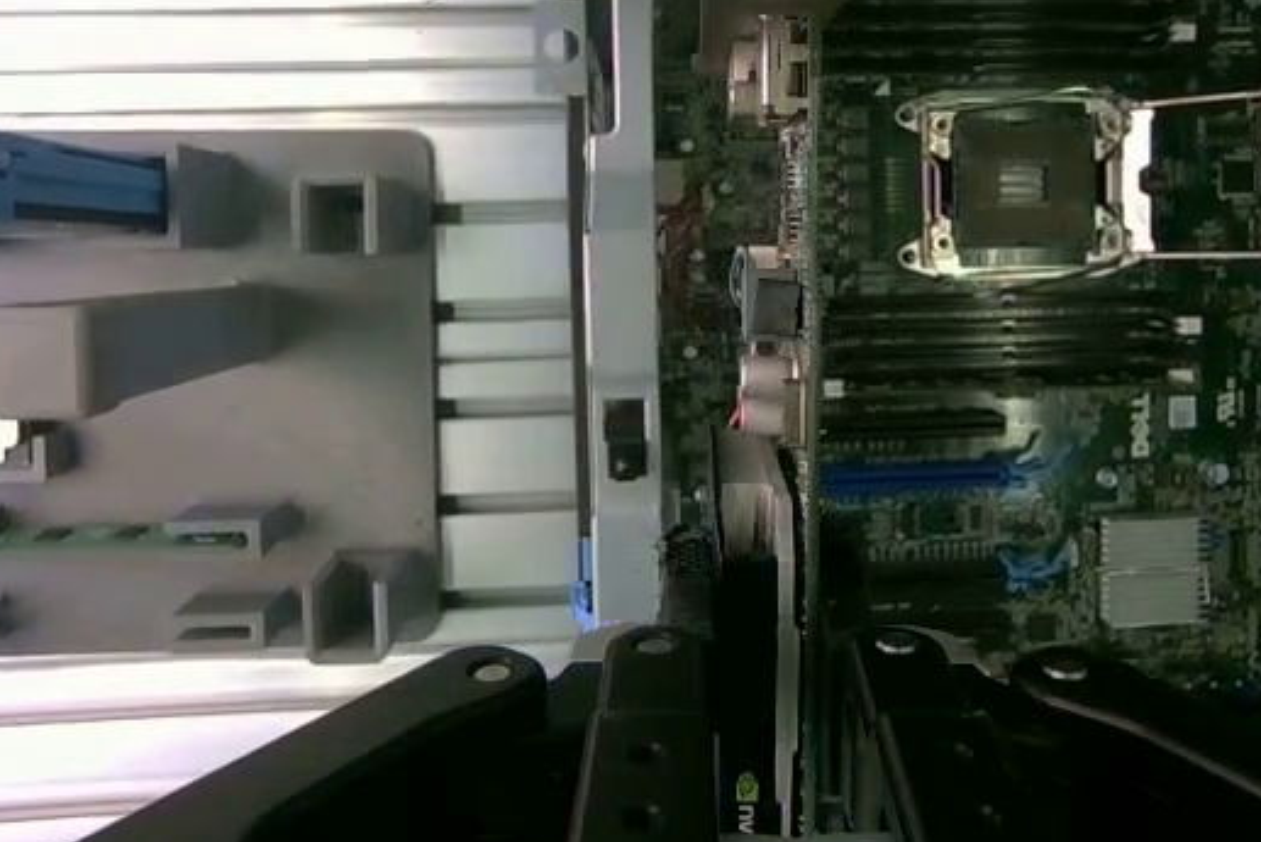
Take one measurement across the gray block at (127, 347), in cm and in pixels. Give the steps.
Real span ~ 2.8 cm
Edge pixels: (123, 295), (132, 395)
Span in pixels = sqrt((132 - 123)**2 + (395 - 295)**2) = 100 px
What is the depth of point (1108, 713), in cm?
9.2
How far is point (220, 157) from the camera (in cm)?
37.1
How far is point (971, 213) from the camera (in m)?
0.383
